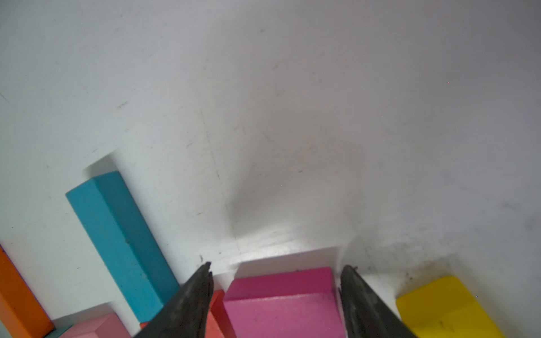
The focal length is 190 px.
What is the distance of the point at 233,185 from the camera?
0.100 metres

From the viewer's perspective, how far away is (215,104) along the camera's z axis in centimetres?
9.2

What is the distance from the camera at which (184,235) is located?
0.116 m

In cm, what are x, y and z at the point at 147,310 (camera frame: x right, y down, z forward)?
(-7.6, 8.2, 11.8)

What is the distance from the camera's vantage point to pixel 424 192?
0.082 meters

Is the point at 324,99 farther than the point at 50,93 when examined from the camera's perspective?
No

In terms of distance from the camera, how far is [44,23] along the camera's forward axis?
0.102 meters

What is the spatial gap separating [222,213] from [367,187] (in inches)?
2.96

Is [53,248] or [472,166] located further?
[53,248]

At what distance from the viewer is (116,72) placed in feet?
0.324

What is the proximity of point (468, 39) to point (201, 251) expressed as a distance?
15.2 centimetres

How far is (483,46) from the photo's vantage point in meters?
0.066

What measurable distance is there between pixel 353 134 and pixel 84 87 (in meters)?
0.145

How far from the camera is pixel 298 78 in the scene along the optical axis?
0.082m

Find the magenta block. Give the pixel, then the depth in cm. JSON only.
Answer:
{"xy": [281, 302], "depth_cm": 9.4}

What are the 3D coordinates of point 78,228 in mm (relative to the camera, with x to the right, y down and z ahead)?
(-135, 39, 134)

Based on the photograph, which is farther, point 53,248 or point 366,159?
point 53,248

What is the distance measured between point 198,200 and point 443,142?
11.7 centimetres
